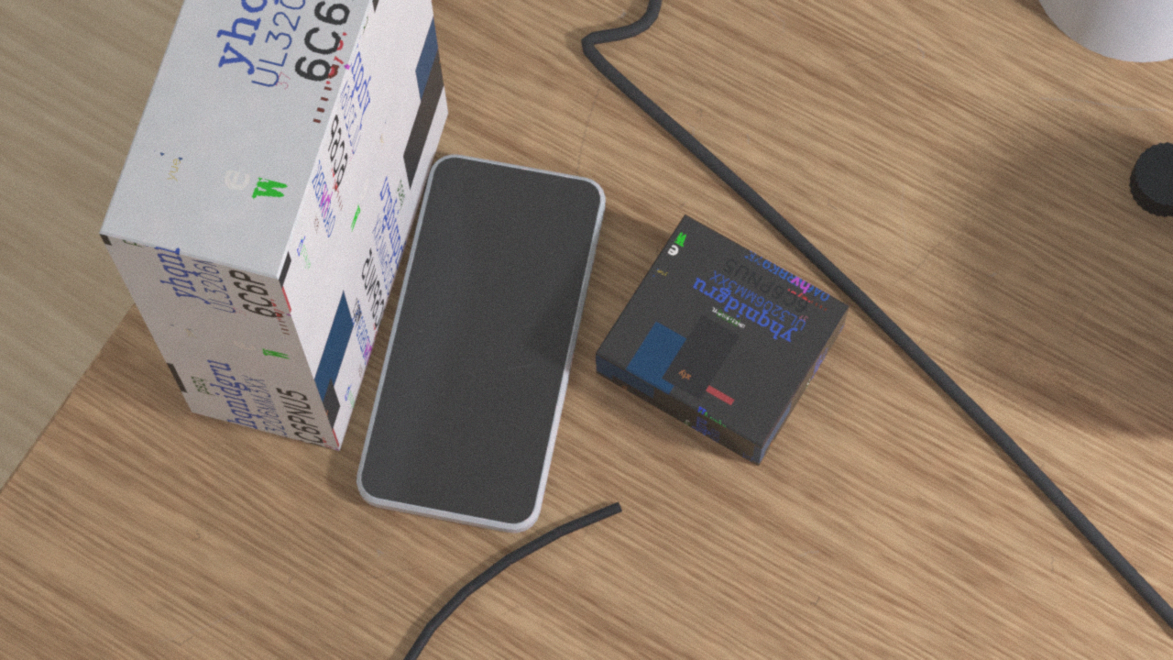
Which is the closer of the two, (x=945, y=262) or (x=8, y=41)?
(x=945, y=262)

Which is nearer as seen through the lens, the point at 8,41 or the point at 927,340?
the point at 927,340

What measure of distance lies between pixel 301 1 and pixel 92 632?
28.2cm

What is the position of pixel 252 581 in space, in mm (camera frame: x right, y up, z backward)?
(-132, -100, -1001)

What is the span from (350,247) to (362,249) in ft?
0.08

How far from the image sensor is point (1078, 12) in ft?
3.46

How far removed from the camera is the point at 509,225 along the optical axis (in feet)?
3.42

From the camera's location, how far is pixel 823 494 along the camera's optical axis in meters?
1.01

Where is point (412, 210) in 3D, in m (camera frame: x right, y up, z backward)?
(-0.072, 0.049, -1.044)

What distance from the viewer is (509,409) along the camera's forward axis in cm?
101.6

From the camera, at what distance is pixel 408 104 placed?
977 millimetres

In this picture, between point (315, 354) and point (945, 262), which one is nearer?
point (315, 354)

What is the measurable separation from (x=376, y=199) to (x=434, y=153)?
0.10 m

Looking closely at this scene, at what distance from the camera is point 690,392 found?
1.00 meters

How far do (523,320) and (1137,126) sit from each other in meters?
0.27

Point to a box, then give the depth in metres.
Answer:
[278,200], 0.843 metres

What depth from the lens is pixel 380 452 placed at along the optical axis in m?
1.01

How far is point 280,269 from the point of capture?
0.83 metres
